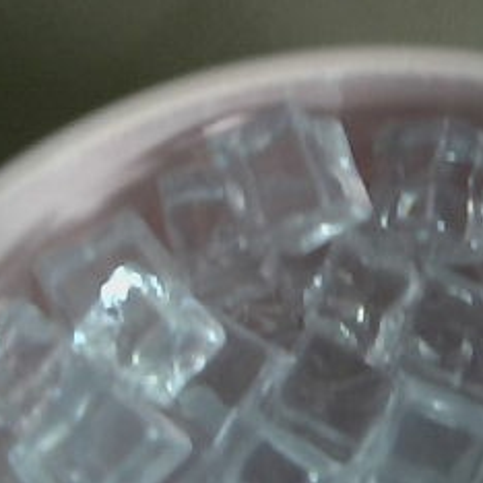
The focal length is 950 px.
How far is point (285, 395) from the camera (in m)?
0.186
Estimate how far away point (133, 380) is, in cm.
18.1
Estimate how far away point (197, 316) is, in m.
0.182
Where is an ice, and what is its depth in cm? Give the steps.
Location: (440, 170)
Endpoints: (426, 253), (448, 118)
Apparent span = sqrt((448 - 426)**2 + (253 - 118)**2) = 137 px
Physical span ~ 2.6 cm
Depth = focal length * physical span / apparent span = 950 * 2.6 / 137 = 18.0 cm
